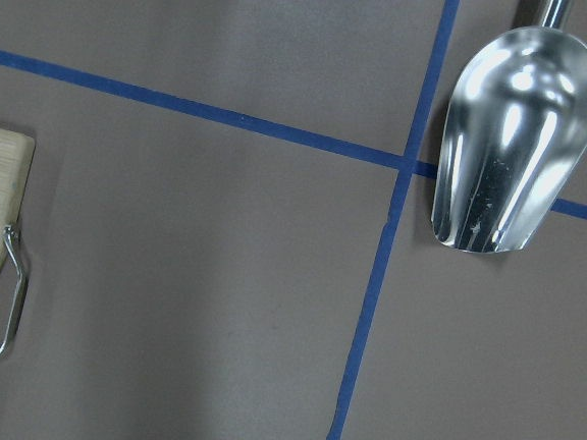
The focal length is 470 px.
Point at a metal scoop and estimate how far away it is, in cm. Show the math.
Location: (507, 144)
Edge pixels: (497, 252), (532, 25)
Size in the image = sqrt((532 - 497)**2 + (252 - 25)**2) = 230 px
True size ~ 15.5 cm
Depth = focal length * true size / size in the image = 470 * 15.5 / 230 = 31.7 cm
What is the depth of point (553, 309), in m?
0.35
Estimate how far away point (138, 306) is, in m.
0.34
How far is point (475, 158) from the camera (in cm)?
32.5
